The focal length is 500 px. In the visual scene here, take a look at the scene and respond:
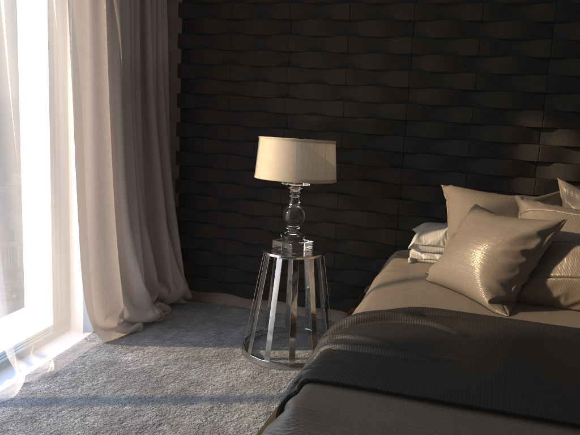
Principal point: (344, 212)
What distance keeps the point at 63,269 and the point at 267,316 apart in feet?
3.83

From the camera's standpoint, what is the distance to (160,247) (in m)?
3.30

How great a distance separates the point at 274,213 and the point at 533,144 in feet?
5.65

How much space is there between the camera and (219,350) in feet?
9.44

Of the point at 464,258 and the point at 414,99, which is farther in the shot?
the point at 414,99

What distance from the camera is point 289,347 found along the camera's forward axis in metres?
2.98

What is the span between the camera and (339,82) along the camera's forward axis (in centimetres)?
317

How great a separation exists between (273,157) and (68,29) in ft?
3.92

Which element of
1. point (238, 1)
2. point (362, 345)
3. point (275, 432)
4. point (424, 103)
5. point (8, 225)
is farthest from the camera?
point (238, 1)

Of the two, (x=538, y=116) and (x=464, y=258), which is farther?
(x=538, y=116)

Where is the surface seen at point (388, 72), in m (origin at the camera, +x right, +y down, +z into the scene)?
(0.28, -0.87, 3.11)

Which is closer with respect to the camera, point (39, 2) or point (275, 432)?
point (275, 432)

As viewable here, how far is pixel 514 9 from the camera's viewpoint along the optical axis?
9.52ft

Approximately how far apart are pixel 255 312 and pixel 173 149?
140 cm

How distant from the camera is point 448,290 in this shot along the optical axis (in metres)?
2.20

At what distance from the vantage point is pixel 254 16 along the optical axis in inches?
129

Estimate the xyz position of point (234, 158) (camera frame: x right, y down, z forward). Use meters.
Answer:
(-0.75, -0.37, 3.41)

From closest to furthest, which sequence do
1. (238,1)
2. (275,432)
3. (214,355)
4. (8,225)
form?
1. (275,432)
2. (8,225)
3. (214,355)
4. (238,1)

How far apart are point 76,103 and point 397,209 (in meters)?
1.90

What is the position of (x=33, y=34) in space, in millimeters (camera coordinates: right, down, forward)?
(-1434, -820, 2298)

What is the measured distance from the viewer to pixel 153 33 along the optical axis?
3261mm

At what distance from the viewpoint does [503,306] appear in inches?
76.5

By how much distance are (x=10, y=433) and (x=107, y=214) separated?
1192 millimetres
